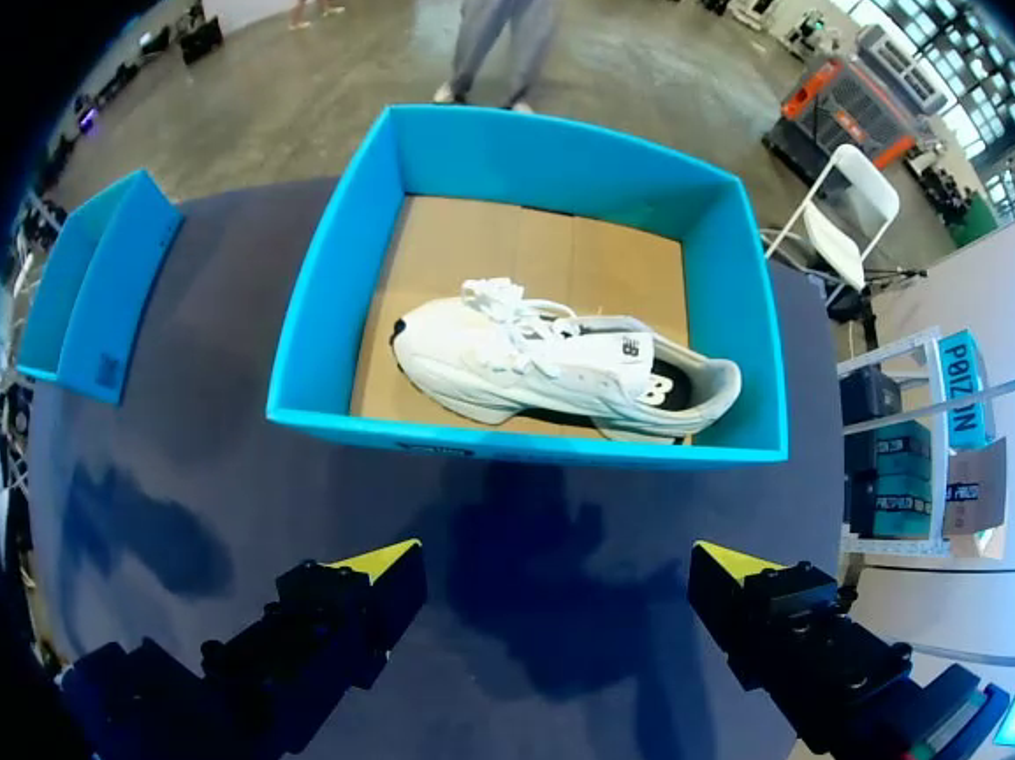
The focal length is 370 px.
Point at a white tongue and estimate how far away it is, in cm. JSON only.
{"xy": [623, 354], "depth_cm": 25.8}
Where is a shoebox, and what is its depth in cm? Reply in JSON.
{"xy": [607, 222], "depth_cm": 41.2}
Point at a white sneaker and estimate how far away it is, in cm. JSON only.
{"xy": [493, 354], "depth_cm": 27.1}
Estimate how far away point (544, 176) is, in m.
0.340
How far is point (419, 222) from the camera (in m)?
0.357
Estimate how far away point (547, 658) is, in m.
0.315
